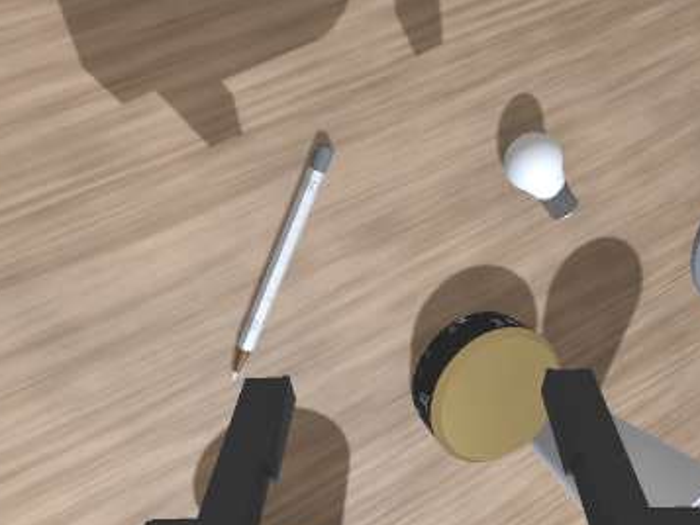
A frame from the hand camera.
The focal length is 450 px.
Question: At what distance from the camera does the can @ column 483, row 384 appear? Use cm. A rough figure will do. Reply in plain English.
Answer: The distance between the camera and the can @ column 483, row 384 comes out to 23 cm.

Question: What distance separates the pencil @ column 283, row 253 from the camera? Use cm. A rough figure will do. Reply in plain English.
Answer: Measured from the camera, the pencil @ column 283, row 253 is 22 cm away.

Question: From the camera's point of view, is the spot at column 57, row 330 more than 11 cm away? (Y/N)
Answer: Y

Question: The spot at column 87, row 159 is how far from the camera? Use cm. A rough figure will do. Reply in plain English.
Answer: The camera sees the spot at column 87, row 159 at a depth of 20 cm.

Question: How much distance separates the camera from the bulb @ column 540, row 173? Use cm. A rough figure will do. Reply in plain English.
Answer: The depth at the bulb @ column 540, row 173 is 22 cm.

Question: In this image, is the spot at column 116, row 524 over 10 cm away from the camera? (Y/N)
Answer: Y

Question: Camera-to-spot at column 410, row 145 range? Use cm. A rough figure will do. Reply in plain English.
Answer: In this image, the depth of the spot at column 410, row 145 is roughly 23 cm.

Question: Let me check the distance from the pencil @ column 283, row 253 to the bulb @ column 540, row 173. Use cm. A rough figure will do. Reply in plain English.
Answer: The vector from the pencil @ column 283, row 253 to the bulb @ column 540, row 173 has a length of 13 cm.

